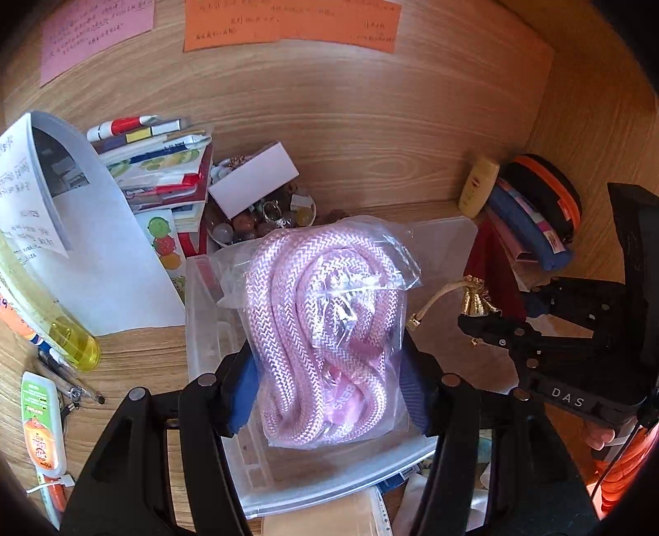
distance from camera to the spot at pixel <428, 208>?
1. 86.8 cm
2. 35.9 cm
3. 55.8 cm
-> 2
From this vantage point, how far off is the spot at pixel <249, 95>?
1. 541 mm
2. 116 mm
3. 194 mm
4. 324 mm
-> 3
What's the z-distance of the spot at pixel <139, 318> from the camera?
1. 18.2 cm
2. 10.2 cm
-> 1
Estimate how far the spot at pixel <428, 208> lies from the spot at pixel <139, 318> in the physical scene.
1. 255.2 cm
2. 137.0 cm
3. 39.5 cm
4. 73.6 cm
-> 3
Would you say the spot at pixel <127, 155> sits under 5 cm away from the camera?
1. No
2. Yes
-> 1
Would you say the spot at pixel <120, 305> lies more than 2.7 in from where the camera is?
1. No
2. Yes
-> 2
